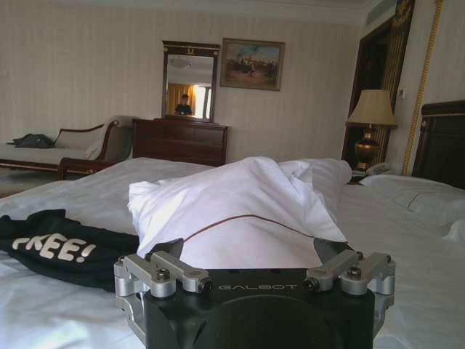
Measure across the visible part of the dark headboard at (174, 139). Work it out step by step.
Real span ≈ 112.0 cm
Edges: (134, 136), (226, 145)
Span in the image = √((226 - 134)² + (145 - 136)²) = 92 px
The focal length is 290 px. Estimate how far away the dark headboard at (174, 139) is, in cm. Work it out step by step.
Depth = focal length · real span / span in the image = 290 · 112.0 / 92 = 353.0 cm
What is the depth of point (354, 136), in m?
3.568
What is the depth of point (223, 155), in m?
3.429
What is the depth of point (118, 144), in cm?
342.1
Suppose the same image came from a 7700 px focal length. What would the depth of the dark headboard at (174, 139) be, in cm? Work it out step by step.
Depth = focal length · real span / span in the image = 7700 · 112.0 / 92 = 9373.9 cm
